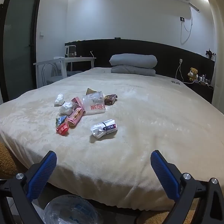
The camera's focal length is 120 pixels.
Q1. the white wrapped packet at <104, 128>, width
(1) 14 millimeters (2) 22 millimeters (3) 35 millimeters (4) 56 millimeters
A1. 3

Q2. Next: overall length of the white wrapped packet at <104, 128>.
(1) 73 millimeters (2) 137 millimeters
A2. 1

